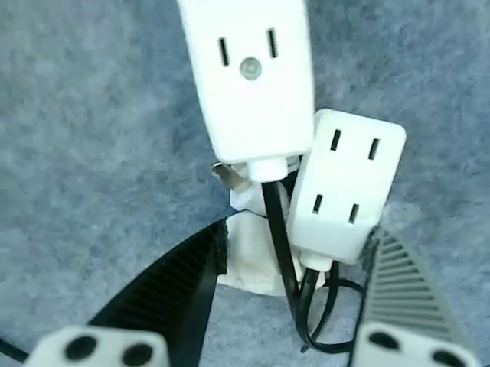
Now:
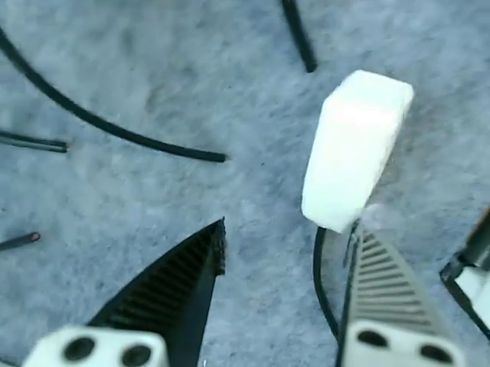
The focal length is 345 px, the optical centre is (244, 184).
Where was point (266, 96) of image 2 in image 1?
[260, 338]
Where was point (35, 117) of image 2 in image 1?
hidden
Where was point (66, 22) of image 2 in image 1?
hidden
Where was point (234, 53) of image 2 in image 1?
[252, 319]
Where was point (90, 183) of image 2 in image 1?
hidden
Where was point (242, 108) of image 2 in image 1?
[244, 339]
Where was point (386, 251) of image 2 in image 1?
on the gripper
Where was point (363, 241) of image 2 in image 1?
on the gripper
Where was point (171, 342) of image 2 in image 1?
on the gripper
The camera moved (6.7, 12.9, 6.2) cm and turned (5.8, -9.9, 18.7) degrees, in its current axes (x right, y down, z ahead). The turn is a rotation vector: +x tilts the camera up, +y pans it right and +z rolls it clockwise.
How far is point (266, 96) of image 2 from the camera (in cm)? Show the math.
Match in image 1: (260, 338)
Lens distortion: small
Corrected for the turn = (260, 338) rotated by (-5.8, 9.9, -18.7) degrees = (382, 363)
Shift in y = 363 - 96 = 267 px
Pixels from centre = 363 - 184 = 179 px
Depth = (focal length * move down - pixels from centre * move ahead) / shift = (345 * 12.9 - 179 * 6.2) / 267 = (4450.5 - 1109.8) / 267 = 3340.7 / 267 = 12.5 cm
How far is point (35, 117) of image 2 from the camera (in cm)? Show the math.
Match in image 1: hidden, so can't triangulate
Depth by eye ≈ 12.5 cm
